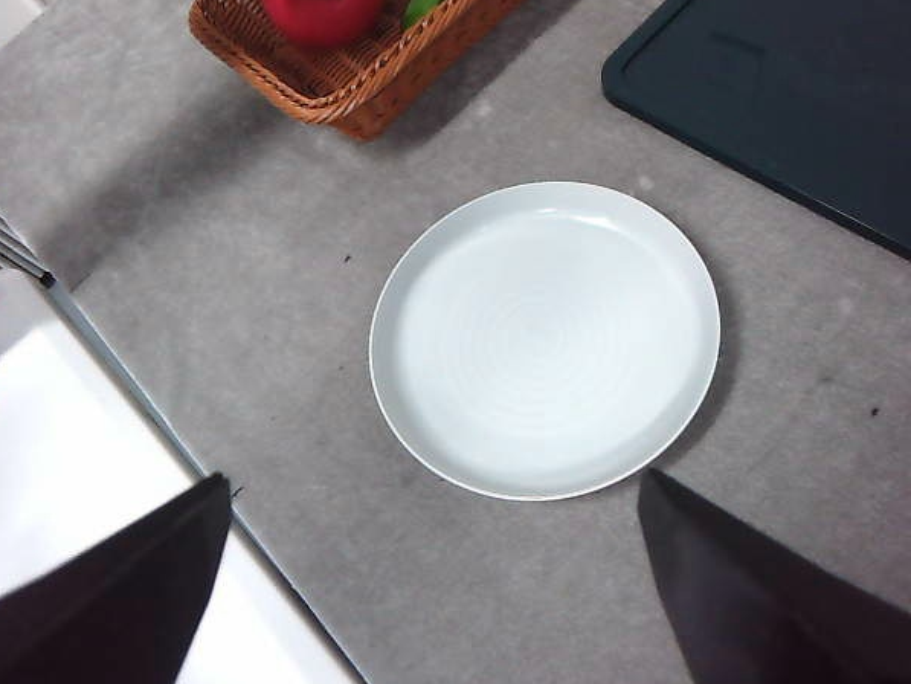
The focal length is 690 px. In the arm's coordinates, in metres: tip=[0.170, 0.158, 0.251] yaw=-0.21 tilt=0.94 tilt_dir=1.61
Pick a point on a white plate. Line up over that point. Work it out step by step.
White plate: pixel (547, 325)
Where the gripper would land: (594, 638)
Error right in the picture ≈ -0.007 m
Error up in the picture ≈ 0.156 m
Picture right, in the arm's axes = (cos(yaw), sin(yaw)) = (cos(-0.21), sin(-0.21)) = (0.978, -0.208)
Picture up, in the arm's axes = (-sin(yaw), cos(yaw)) = (0.208, 0.978)
Move = error right * picture right + error up * picture up = -0.007 * (0.978, -0.208) + 0.156 * (0.208, 0.978) = (0.026, 0.154) m
Target = tip + move = (0.170, 0.158) + (0.026, 0.154) = (0.196, 0.312) m
Length of the move = sqrt(0.026^2 + 0.154^2) = 0.156 m
Lined up to begin with (within 0.02 m)? 0.156 >= 0.02, so no
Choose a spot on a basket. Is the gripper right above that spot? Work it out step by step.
Basket: pixel (356, 86)
Where the gripper would land: (594, 638)
Error right in the picture ≈ -0.101 m
Error up in the picture ≈ 0.304 m
Picture right, in the arm's axes = (cos(yaw), sin(yaw)) = (cos(-0.21), sin(-0.21)) = (0.978, -0.208)
Picture up, in the arm's axes = (-sin(yaw), cos(yaw)) = (0.208, 0.978)
Move = error right * picture right + error up * picture up = -0.101 * (0.978, -0.208) + 0.304 * (0.208, 0.978) = (-0.036, 0.318) m
Target = tip + move = (0.170, 0.158) + (-0.036, 0.318) = (0.134, 0.476) m
Length of the move = sqrt((-0.036)^2 + 0.318^2) = 0.320 m
Lined up (within 0.02 m)? 0.320 >= 0.02, so no
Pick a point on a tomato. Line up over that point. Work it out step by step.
Tomato: pixel (316, 20)
Where the gripper would land: (594, 638)
Error right in the picture ≈ -0.136 m
Error up in the picture ≈ 0.383 m
Picture right, in the arm's axes = (cos(yaw), sin(yaw)) = (cos(-0.21), sin(-0.21)) = (0.978, -0.208)
Picture up, in the arm's axes = (-sin(yaw), cos(yaw)) = (0.208, 0.978)
Move = error right * picture right + error up * picture up = -0.136 * (0.978, -0.208) + 0.383 * (0.208, 0.978) = (-0.053, 0.403) m
Target = tip + move = (0.170, 0.158) + (-0.053, 0.403) = (0.117, 0.561) m
Length of the move = sqrt((-0.053)^2 + 0.403^2) = 0.406 m
Lined up to begin with (within 0.02 m)? 0.406 >= 0.02, so no
